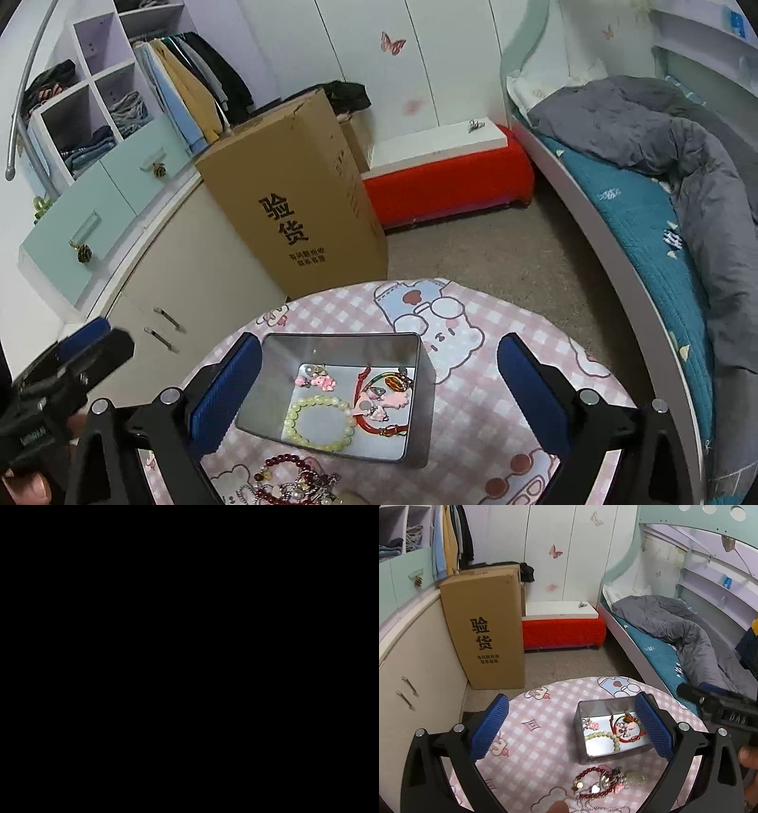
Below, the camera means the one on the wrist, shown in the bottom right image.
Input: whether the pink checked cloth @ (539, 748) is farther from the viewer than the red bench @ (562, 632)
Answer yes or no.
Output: No
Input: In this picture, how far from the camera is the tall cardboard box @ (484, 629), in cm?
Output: Around 80.1 centimetres
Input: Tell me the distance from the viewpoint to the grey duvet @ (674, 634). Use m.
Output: Around 0.986 metres
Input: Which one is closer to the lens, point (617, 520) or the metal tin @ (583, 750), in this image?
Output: The metal tin @ (583, 750)
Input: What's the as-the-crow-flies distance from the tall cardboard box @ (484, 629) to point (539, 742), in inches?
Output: Around 29.8 inches
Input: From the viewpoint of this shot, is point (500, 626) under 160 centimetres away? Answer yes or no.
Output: Yes
